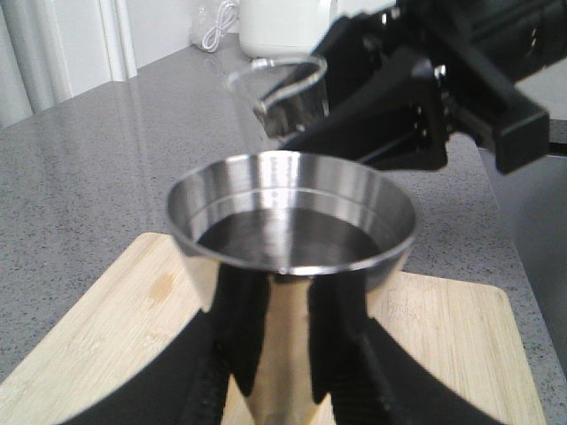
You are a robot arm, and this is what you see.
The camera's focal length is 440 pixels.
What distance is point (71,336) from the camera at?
26.0cm.
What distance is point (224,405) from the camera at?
9.4cm.
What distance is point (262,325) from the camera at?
7.2cm.
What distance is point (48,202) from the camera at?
43.0cm.
